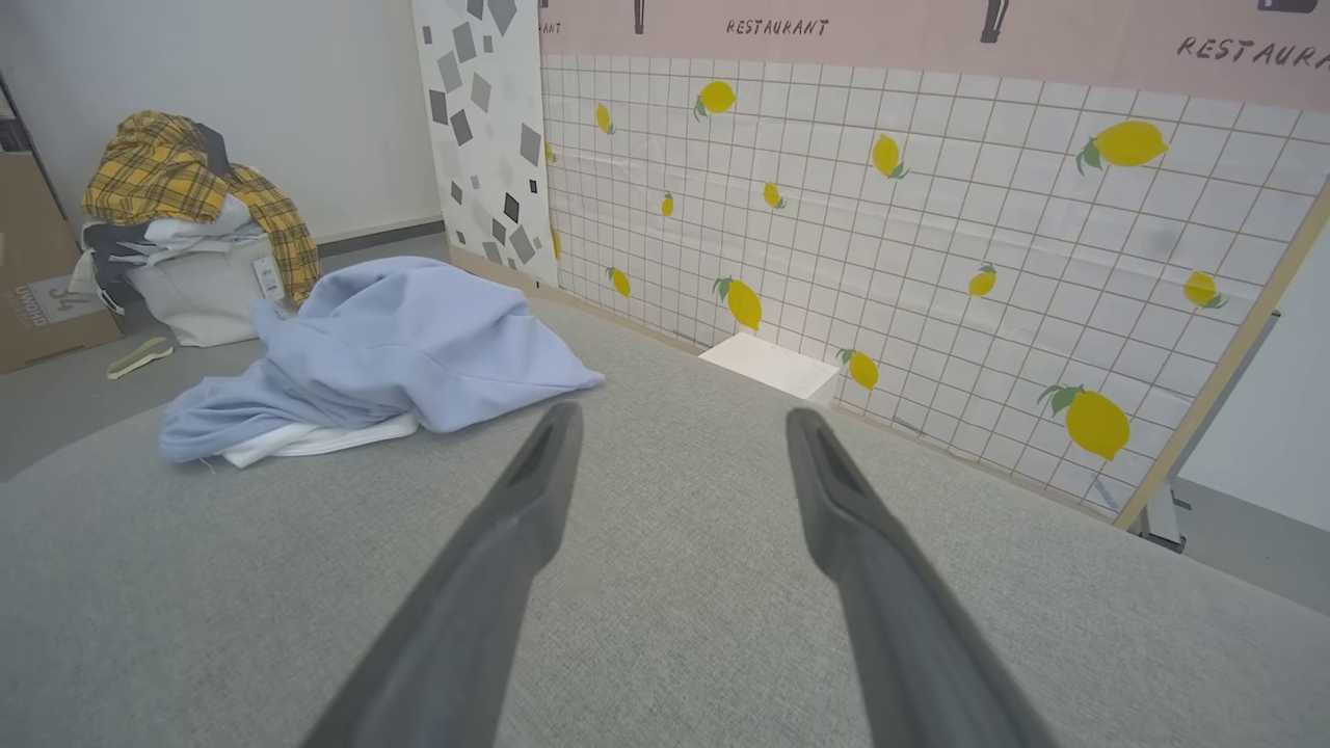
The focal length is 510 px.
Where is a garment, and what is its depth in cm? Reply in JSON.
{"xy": [374, 359], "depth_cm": 32.3}
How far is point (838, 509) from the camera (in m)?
0.081
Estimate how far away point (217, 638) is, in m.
0.238
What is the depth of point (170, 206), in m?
1.021
